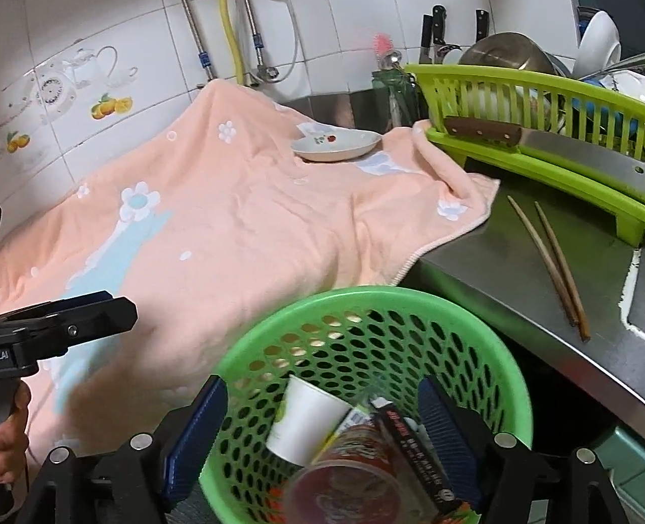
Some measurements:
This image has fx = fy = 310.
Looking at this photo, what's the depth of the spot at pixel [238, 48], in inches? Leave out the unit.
23.7
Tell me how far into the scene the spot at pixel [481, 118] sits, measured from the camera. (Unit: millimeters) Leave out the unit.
358
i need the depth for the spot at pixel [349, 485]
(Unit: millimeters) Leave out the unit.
232
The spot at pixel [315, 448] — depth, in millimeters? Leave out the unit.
276
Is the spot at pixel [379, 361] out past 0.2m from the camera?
yes
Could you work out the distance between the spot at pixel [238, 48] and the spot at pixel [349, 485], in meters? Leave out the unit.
0.848
